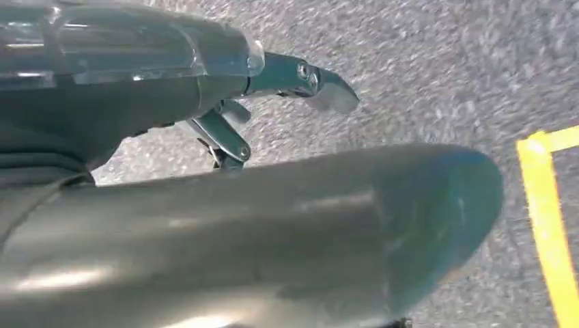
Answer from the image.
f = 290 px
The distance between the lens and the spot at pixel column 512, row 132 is 454 millimetres.
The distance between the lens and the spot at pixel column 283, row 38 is 539 millimetres.
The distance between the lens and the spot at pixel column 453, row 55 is 456 millimetres.
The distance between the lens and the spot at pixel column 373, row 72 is 502 millimetres.
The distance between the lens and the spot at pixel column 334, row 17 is 503 millimetres.
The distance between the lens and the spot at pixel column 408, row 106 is 495 millimetres.
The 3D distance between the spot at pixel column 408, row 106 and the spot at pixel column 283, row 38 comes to 257 millimetres.
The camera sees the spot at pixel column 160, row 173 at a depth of 699 millimetres.
